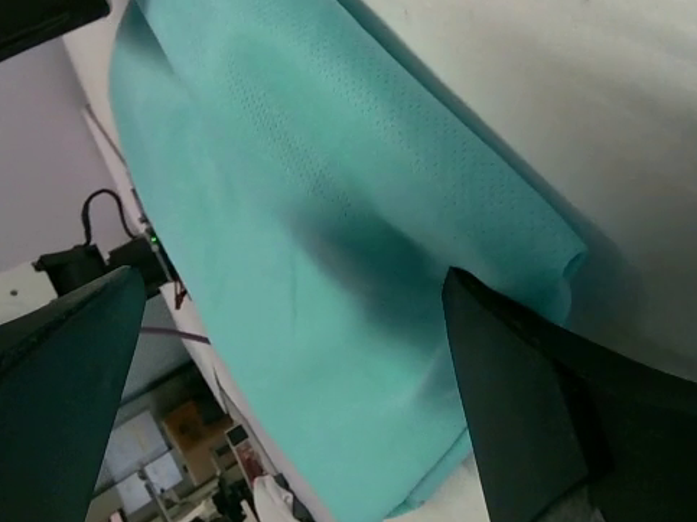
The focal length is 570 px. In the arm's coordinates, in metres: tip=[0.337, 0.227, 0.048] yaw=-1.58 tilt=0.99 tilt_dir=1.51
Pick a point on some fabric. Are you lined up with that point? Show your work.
Fabric: at (315, 192)
Spot straight below the gripper: (357, 246)
Gap right in the image ≈ -0.017 m
Gap up in the image ≈ 0.008 m
Image right, in the arm's axes = (cos(yaw), sin(yaw)) = (cos(-1.58), sin(-1.58)) = (-0.009, -1.000)
Image up, in the arm's axes = (-sin(yaw), cos(yaw)) = (1.000, -0.009)
Move = gap right × image right + gap up × image up = -0.017 × (-0.009, -1.000) + 0.008 × (1.000, -0.009) = (0.008, 0.017) m
Goal = tip + move = (0.337, 0.227) + (0.008, 0.017) = (0.345, 0.244) m
Length of the move = √(0.008² + 0.017²) = 0.019 m
Lined up (within 0.02 m)? 0.019 < 0.02, so yes
